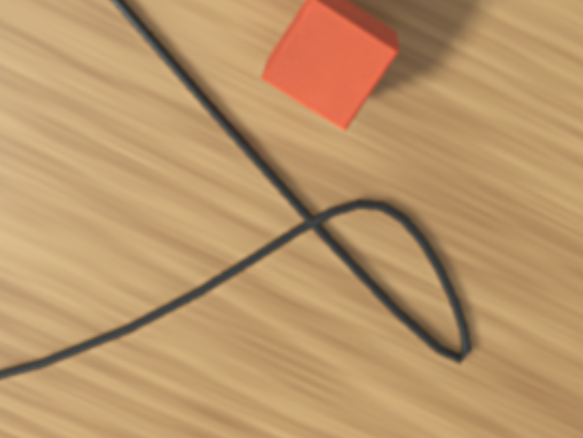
the cube at (332, 56) camera distance: 387 mm
point-to-point distance the surface at (552, 272)–the cube at (332, 56): 125 mm
depth reading for the surface at (332, 340): 457 mm
